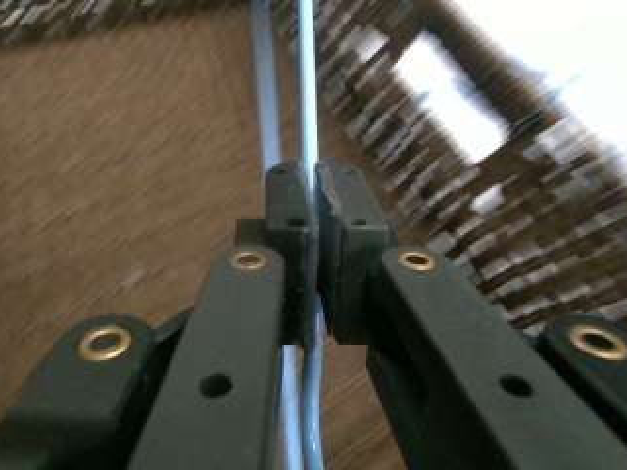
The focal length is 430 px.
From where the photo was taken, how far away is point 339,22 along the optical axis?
27.6cm

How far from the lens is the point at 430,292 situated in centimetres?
7.2

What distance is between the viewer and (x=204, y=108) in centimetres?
27.3

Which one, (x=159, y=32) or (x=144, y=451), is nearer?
(x=144, y=451)

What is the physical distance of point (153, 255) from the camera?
0.219 metres

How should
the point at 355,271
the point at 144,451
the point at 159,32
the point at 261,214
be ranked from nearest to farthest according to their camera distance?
the point at 144,451 < the point at 355,271 < the point at 261,214 < the point at 159,32

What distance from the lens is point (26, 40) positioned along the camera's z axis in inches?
9.86

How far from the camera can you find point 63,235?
0.207 m

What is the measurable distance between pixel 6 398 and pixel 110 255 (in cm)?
7.7

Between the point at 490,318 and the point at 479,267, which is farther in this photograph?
the point at 479,267

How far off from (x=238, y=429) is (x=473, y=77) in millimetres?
220

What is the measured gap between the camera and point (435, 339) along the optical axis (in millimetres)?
62

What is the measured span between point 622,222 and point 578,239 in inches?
0.76

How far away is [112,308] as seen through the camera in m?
0.200

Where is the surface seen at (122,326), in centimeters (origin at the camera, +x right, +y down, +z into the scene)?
(-3.0, 1.4, 6.4)

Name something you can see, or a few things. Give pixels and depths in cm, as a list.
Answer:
- basket floor (59,196): 21.5 cm

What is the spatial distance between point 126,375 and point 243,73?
27.8cm

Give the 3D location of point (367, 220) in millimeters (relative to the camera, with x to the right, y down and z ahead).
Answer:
(11, -3, 89)
